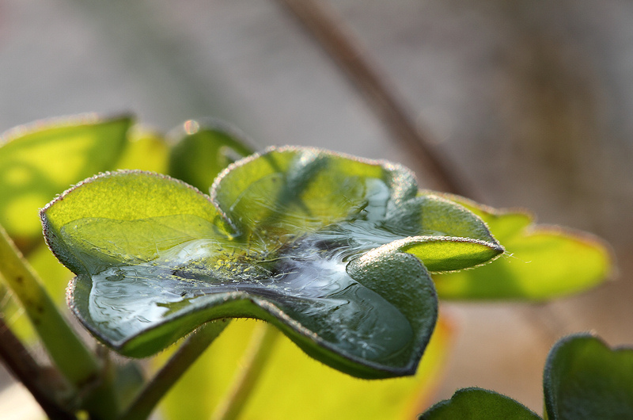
Actual length of the leaf rosette at (x=266, y=255), please. Roughly is fine. Write numbers in words. three centimetres
Which has the larger depth value, the leaf rosette at (x=266, y=255) or the background leaf at (x=528, y=261)? the background leaf
